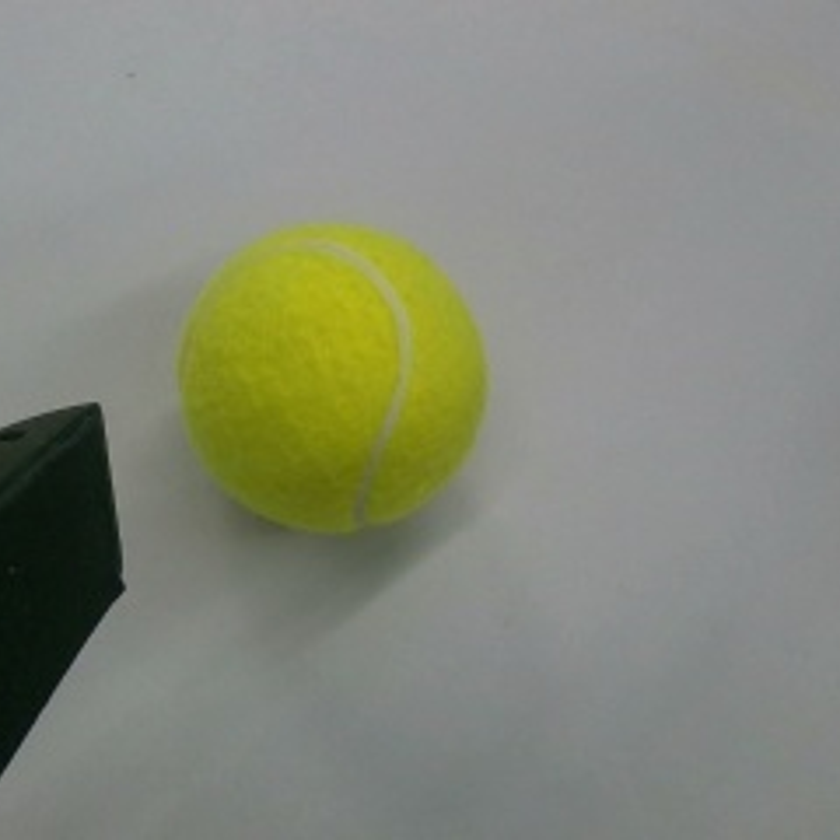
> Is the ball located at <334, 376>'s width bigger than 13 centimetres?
No.
